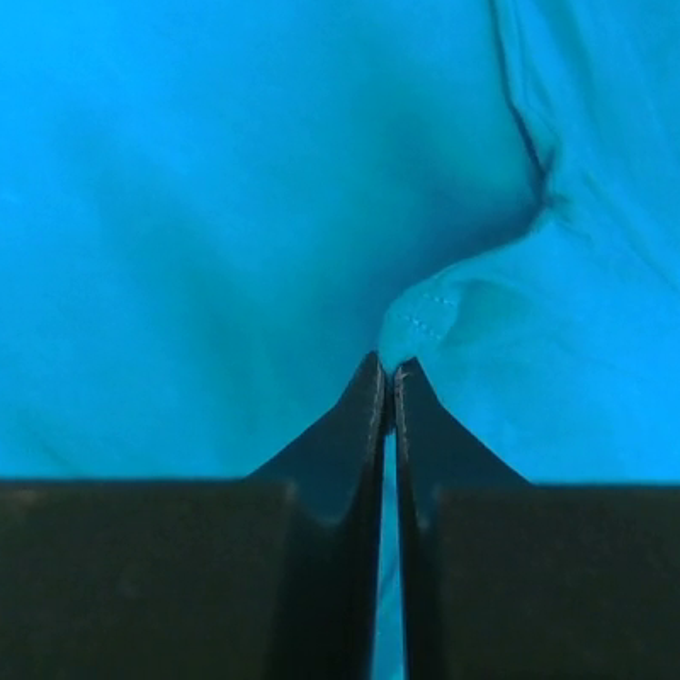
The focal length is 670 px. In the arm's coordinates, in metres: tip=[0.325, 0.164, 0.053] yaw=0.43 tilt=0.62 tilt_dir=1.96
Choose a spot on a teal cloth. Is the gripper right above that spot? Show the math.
Teal cloth: pixel (578, 136)
Where the gripper would land: (388, 320)
Offset right in the image ≈ 0.049 m
Offset up in the image ≈ 0.049 m
Image right, in the arm's axes = (cos(yaw), sin(yaw)) = (cos(0.43), sin(0.43)) = (0.909, 0.417)
Image up, in the arm's axes = (-sin(yaw), cos(yaw)) = (-0.417, 0.909)
Move = offset right × image right + offset up × image up = 0.049 × (0.909, 0.417) + 0.049 × (-0.417, 0.909) = (0.024, 0.065) m
New position = tip + move = (0.325, 0.164) + (0.024, 0.065) = (0.349, 0.229) m
Length of the move = √(0.024² + 0.065²) = 0.069 m
Lined up (within 0.02 m)? 0.069 ≥ 0.02, so no
